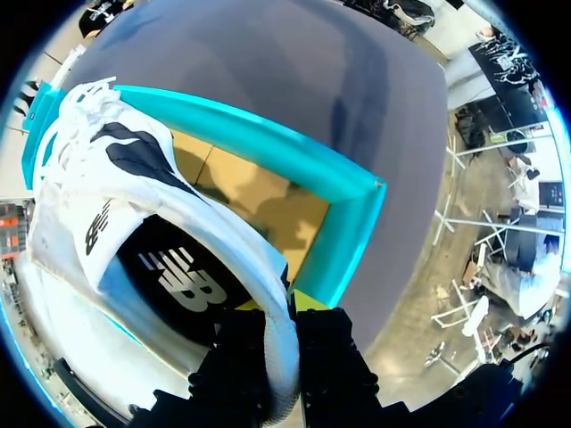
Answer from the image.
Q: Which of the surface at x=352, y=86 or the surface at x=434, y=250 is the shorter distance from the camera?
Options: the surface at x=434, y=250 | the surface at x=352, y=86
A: the surface at x=352, y=86
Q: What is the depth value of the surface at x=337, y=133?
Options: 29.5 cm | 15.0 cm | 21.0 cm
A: 29.5 cm
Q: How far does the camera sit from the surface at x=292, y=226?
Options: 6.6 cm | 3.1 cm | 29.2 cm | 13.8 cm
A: 29.2 cm
